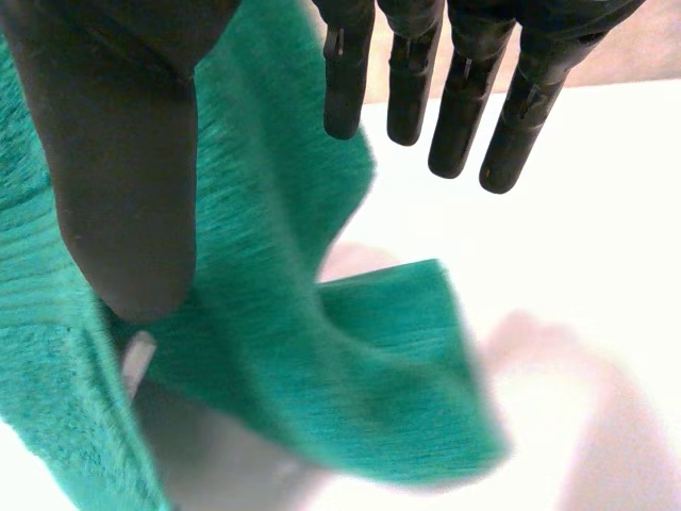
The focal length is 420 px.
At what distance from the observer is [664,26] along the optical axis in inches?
19.37

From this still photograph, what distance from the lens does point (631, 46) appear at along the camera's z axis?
52.1cm

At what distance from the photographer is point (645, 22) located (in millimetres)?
502

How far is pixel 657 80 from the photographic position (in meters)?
0.514
